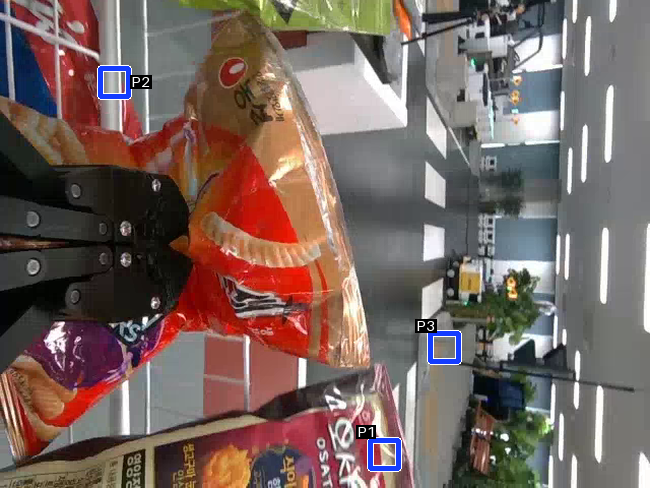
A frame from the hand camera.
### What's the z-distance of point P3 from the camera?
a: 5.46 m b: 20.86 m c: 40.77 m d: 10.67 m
a

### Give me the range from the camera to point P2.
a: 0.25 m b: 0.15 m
a

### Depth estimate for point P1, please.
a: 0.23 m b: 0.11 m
a

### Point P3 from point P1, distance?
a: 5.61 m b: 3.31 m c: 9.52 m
a

